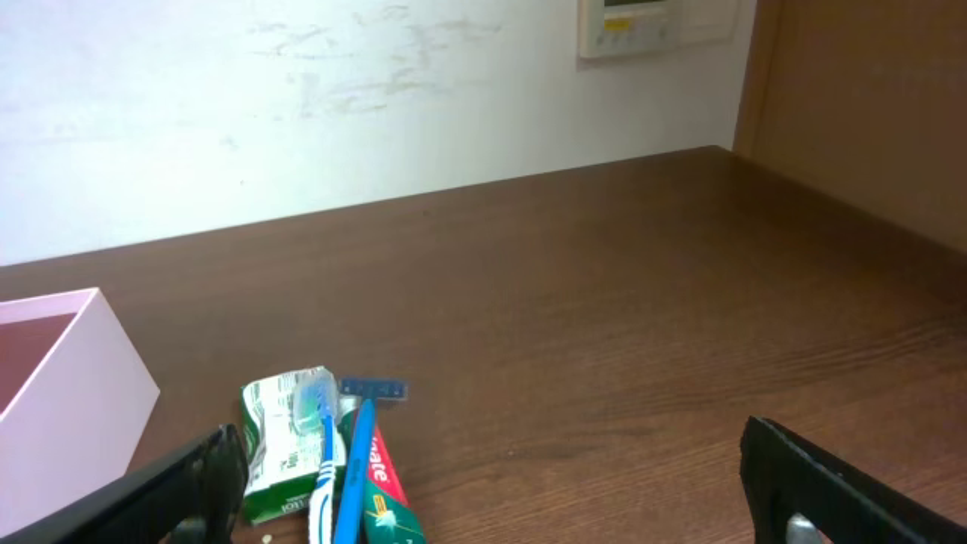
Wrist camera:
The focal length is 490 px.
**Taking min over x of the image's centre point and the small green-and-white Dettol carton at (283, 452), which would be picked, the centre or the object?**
the object

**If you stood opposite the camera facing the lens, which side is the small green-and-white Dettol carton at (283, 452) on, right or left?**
right

